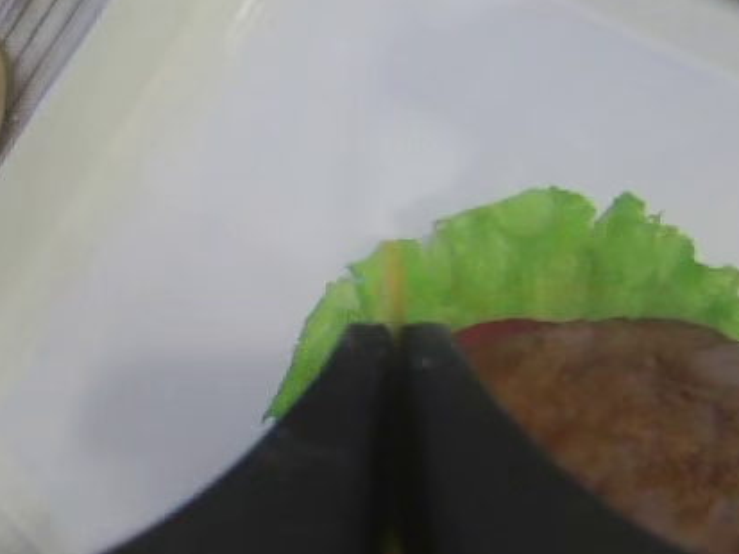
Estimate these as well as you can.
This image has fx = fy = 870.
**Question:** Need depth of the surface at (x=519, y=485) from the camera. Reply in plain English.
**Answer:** The depth is 8 centimetres.

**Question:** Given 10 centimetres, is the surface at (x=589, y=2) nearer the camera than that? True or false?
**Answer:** False.

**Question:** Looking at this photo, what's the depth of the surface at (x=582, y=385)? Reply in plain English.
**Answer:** I'd estimate 17 centimetres.

